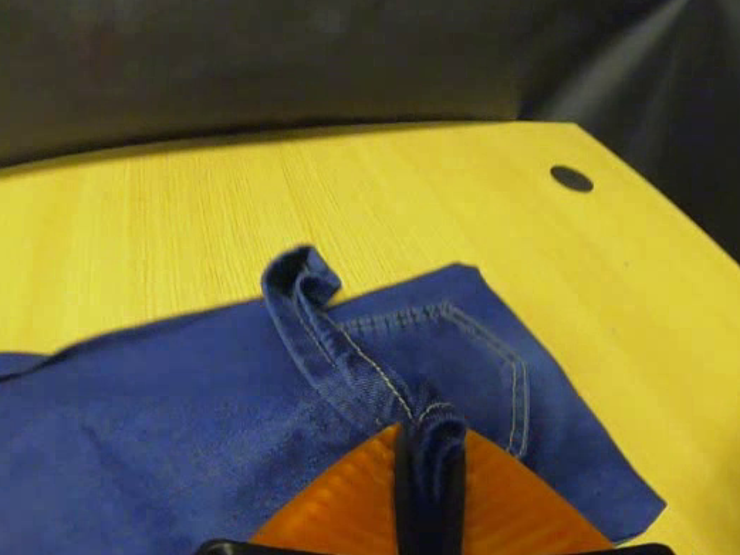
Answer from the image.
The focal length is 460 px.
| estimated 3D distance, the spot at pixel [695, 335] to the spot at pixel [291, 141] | 0.42 m |
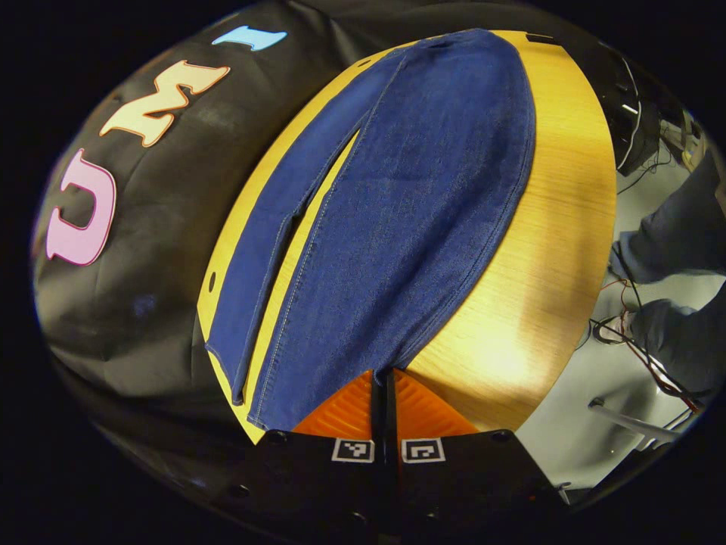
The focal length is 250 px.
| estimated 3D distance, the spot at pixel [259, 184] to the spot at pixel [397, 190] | 0.45 m |
